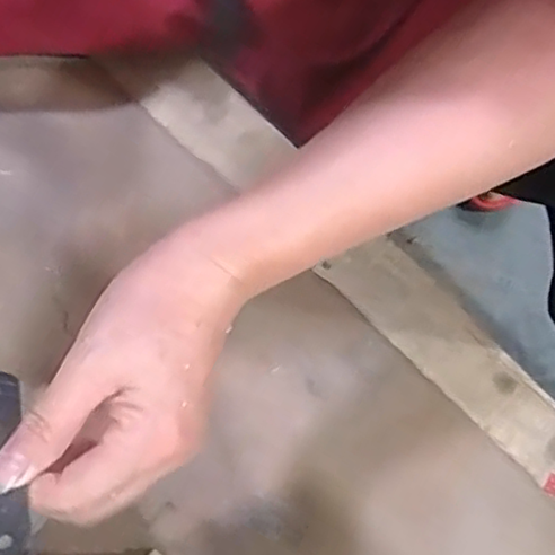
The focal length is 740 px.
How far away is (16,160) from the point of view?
0.60 metres

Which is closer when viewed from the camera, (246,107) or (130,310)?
(130,310)

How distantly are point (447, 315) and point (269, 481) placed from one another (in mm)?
187

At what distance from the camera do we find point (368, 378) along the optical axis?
0.56 meters

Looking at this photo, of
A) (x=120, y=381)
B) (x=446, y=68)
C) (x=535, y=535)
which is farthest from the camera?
(x=535, y=535)

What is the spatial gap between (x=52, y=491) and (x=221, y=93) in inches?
16.99

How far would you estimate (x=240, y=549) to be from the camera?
0.54 meters

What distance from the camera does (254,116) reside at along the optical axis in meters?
0.62

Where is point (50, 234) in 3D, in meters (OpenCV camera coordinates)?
(-0.178, -0.034, 0.580)

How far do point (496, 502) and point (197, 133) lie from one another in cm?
37.5

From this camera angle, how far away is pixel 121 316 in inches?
11.15

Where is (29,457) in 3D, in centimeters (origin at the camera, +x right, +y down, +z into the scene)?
(-9.1, 6.6, 27.3)

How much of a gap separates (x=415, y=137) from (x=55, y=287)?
0.35 metres

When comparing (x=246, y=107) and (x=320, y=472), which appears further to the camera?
(x=246, y=107)

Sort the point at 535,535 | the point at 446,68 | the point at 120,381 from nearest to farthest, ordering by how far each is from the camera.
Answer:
the point at 120,381 → the point at 446,68 → the point at 535,535

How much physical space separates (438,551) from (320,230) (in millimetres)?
327

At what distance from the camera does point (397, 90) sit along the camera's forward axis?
313mm

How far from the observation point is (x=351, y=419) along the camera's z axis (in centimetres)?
55.6

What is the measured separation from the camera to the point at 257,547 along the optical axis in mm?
537

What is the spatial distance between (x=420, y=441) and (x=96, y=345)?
33.4 cm

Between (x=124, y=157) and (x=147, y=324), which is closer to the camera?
(x=147, y=324)

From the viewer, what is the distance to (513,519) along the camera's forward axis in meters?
0.53

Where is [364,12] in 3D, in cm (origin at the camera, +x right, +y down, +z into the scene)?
(5.5, -16.5, 46.2)
